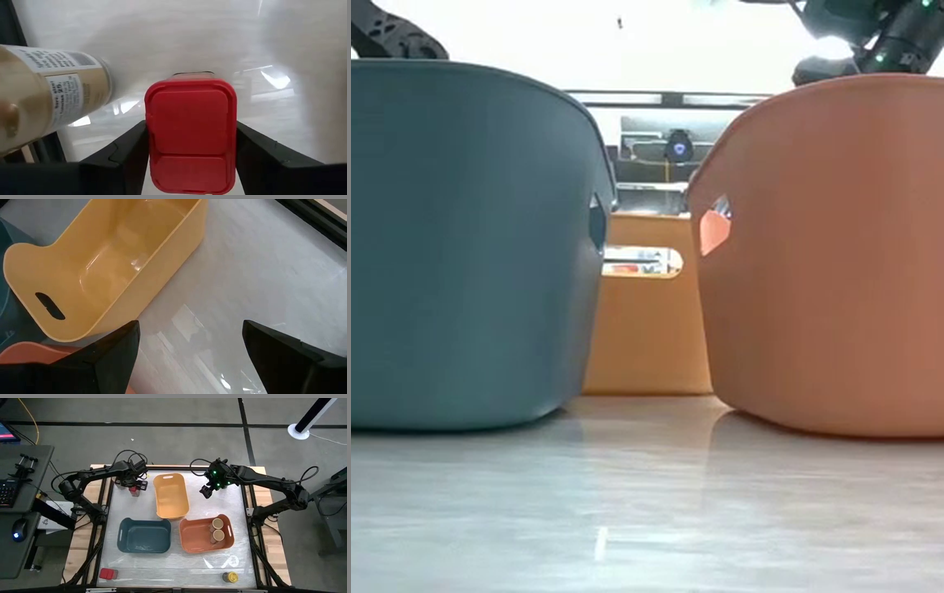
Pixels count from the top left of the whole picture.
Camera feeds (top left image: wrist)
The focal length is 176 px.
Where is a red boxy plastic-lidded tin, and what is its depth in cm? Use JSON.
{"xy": [191, 142], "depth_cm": 8.8}
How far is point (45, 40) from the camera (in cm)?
17.5
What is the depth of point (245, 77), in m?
0.162
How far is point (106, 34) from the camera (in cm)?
16.7
